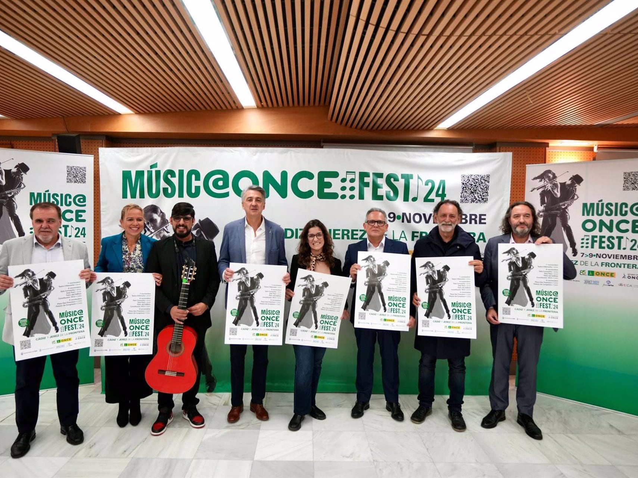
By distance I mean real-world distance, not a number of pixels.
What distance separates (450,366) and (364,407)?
0.93m

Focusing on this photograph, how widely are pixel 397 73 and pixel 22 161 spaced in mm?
4023

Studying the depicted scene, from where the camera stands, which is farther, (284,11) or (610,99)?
(610,99)

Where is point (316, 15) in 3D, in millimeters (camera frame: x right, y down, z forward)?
(-24, -1638, 2592)

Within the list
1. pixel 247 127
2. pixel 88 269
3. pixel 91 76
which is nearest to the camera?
pixel 88 269

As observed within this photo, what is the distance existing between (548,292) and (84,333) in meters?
3.96

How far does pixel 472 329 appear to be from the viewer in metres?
3.16

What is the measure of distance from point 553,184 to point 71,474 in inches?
206

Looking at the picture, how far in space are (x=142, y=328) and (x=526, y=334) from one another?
3.41m

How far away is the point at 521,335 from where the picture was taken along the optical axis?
10.8ft

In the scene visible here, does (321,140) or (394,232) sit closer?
(394,232)

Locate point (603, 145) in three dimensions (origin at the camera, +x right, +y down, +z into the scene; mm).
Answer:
(4020, -1320, 5120)

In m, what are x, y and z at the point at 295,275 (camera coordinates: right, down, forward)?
(-0.22, 0.34, 3.31)

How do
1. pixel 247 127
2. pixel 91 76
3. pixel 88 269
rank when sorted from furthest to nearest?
pixel 247 127 > pixel 91 76 > pixel 88 269

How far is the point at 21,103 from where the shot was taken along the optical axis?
164 inches

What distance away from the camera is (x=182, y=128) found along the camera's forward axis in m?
4.67

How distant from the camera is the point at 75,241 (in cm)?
298

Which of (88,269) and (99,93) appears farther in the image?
(99,93)

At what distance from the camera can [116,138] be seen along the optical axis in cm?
500

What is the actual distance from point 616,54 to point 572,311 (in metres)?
2.62

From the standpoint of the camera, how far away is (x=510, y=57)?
2914mm

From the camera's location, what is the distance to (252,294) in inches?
125

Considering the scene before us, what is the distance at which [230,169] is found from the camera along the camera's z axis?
3.97m
